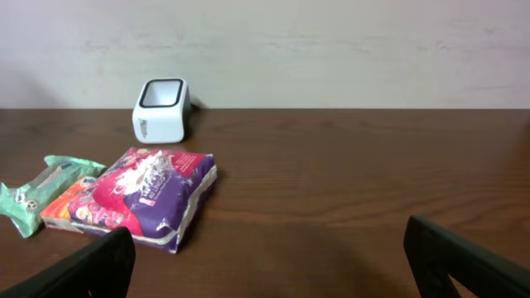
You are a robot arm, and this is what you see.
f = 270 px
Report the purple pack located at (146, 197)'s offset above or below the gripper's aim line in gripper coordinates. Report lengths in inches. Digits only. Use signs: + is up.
-3.6
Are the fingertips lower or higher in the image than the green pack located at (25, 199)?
Lower.
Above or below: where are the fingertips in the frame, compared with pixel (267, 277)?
Above.
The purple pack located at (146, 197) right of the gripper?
No.
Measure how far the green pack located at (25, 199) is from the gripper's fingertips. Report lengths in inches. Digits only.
13.9
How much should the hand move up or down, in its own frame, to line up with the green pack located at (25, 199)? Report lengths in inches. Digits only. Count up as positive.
-4.5
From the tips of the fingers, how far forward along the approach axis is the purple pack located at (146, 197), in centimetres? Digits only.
15.9
